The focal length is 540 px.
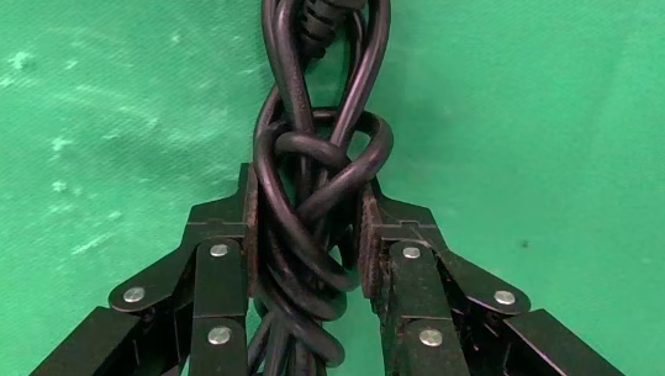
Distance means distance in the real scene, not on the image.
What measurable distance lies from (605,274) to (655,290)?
0.89 inches

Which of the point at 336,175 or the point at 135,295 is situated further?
the point at 336,175

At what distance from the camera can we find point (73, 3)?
15.9 centimetres

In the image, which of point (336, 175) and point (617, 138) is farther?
point (617, 138)

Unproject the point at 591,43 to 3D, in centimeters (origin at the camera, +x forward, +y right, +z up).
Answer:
(19.2, 8.8, 5.0)

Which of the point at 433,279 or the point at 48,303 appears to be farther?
the point at 48,303

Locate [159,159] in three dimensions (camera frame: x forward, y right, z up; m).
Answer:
(0.174, -0.058, 0.009)

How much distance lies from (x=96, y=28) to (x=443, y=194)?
5.09 inches

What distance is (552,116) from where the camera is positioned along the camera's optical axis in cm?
19.6

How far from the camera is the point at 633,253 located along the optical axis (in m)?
0.214

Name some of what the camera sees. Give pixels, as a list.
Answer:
- power cord (313,175)

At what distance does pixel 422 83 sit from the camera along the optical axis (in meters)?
0.185

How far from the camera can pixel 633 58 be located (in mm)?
196

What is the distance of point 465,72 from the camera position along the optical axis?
18.7 cm

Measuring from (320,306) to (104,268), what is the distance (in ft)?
0.264

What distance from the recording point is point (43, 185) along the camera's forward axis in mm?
170

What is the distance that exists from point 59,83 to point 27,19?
22mm

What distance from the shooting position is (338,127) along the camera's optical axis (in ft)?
0.500
